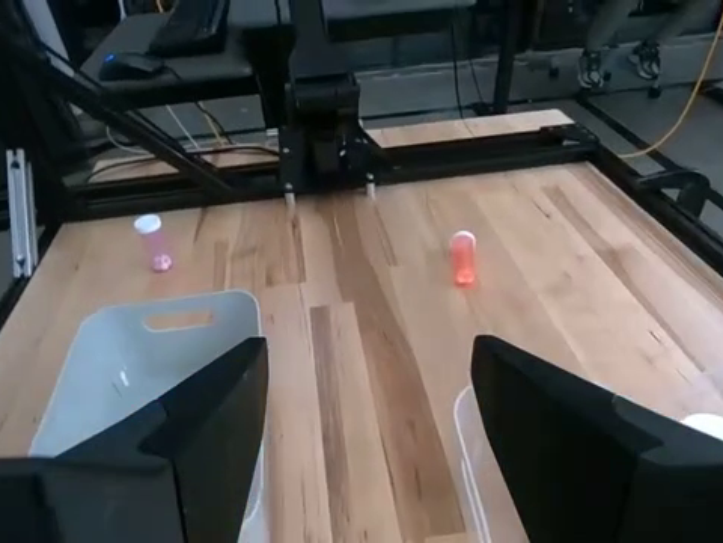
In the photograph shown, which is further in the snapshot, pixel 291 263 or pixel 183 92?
pixel 183 92

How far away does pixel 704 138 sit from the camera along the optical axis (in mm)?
2702

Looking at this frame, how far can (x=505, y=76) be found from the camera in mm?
2746

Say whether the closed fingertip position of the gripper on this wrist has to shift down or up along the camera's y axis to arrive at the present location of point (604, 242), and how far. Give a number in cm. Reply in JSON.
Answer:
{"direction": "up", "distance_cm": 5.0}

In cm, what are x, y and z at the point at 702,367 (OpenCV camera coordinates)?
(27.9, 7.8, 41.4)

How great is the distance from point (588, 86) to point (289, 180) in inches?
126.14

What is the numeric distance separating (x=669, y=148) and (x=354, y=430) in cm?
287.0

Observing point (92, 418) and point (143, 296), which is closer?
point (92, 418)

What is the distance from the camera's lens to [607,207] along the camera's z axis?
60.1cm

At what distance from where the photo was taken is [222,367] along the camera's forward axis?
86mm

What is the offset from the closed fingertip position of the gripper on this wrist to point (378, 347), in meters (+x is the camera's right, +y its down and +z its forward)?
(0.011, 0.050, 0.331)

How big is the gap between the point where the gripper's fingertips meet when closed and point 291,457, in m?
0.28

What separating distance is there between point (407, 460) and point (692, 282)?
345 millimetres

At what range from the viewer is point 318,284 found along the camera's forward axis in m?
0.51

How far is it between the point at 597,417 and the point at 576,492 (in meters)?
0.01

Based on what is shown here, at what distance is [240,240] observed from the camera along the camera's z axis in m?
0.58

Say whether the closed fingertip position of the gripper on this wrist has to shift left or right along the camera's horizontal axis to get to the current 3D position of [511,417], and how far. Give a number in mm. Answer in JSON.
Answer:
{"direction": "right", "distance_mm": 22}

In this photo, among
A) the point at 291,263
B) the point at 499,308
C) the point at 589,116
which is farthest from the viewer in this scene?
the point at 589,116

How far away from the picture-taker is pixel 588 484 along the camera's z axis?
68 millimetres

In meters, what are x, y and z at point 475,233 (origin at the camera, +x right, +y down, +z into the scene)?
(0.130, -0.045, 0.573)

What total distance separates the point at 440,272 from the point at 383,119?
2.64 m

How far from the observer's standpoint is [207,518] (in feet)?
0.22

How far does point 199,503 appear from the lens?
0.06 meters

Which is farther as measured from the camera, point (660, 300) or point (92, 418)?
point (660, 300)

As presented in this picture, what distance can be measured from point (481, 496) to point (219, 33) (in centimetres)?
98.9

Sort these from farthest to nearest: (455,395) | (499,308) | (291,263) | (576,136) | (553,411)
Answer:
(576,136), (291,263), (499,308), (455,395), (553,411)

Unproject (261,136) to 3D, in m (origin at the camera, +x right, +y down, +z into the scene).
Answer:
(-0.164, -0.220, 0.787)
